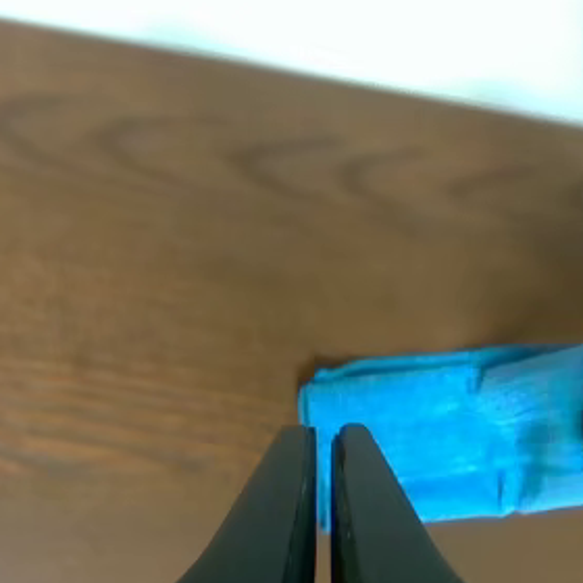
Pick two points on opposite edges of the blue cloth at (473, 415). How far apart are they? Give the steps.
Actual size ~ 11.7 cm
Edges: (468, 353), (482, 515)
Size in pixels = sqrt((482 - 468)**2 + (515 - 353)**2) = 163 px
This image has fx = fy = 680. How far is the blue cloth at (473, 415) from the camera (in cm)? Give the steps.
Distance from the camera = focal length * actual size / size in pixels = 680 * 11.7 / 163 = 48.8 cm
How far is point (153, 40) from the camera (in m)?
0.595
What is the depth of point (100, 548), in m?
0.407
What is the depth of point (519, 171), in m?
0.664
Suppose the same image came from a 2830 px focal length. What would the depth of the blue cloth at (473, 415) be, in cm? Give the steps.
Distance from the camera = focal length * actual size / size in pixels = 2830 * 11.7 / 163 = 203.1 cm
